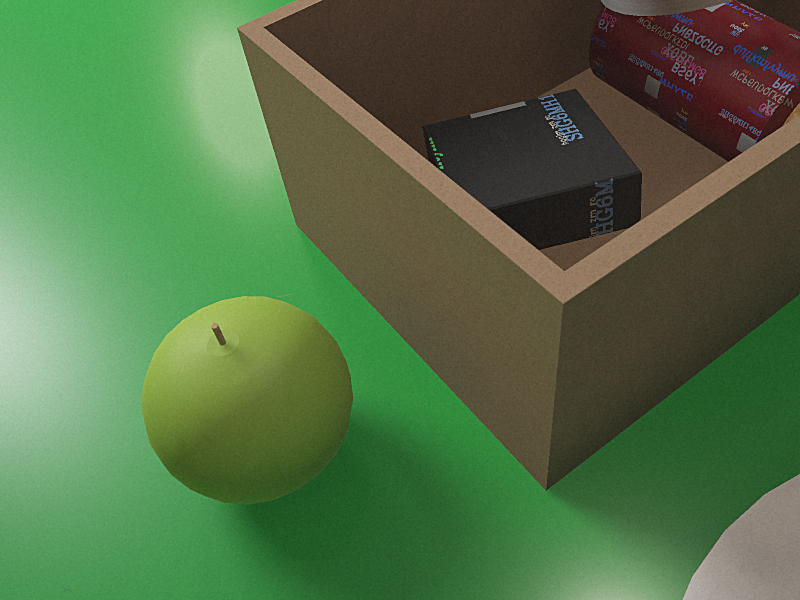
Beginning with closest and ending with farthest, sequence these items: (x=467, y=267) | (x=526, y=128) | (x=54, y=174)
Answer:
(x=467, y=267), (x=526, y=128), (x=54, y=174)

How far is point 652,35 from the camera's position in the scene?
0.371 meters

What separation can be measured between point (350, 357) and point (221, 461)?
0.103 metres

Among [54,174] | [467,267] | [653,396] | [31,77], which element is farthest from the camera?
[31,77]

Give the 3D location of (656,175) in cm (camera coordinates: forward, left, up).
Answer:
(40.8, -13.8, 6.7)

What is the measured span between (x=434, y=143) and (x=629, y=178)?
0.091 m

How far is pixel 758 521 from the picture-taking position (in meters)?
0.272

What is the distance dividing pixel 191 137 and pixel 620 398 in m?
0.318

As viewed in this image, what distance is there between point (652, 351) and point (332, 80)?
19.4 cm

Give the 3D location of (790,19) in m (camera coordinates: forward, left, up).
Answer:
(0.434, -0.223, 0.160)

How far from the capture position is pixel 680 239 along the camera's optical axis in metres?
0.234

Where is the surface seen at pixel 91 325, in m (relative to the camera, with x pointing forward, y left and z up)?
(0.388, 0.157, -0.013)

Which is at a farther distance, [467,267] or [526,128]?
[526,128]

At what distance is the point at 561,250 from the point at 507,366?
128 millimetres

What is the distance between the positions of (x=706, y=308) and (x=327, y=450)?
0.153m

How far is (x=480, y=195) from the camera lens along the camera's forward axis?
311 mm

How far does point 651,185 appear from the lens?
0.403 m

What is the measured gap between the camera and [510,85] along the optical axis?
0.440 metres

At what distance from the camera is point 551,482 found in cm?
30.3

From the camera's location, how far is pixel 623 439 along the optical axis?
31.6 cm

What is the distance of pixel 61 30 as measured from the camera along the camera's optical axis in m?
0.582

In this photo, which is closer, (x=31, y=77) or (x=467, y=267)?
(x=467, y=267)
